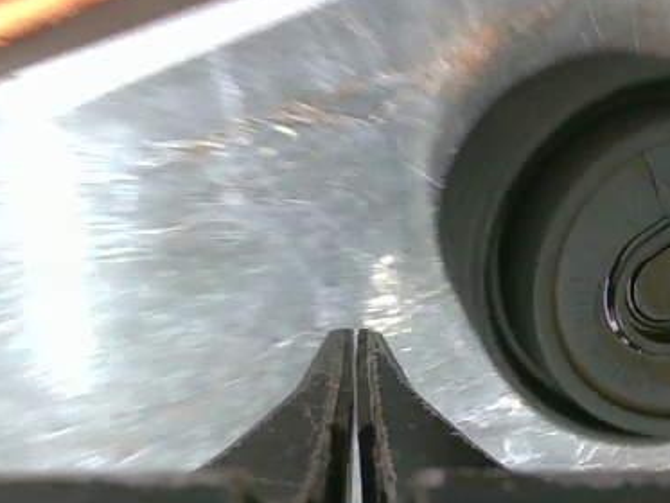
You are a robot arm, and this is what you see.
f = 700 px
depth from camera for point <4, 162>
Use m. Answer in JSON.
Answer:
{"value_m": 0.184}
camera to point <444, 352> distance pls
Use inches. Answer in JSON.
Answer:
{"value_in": 8.1}
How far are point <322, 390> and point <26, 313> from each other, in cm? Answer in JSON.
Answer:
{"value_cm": 12.3}
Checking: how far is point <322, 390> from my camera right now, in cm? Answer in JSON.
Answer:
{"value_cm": 10.8}
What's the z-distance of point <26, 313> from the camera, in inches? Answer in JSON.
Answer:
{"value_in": 7.8}
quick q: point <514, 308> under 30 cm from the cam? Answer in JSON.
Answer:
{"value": true}
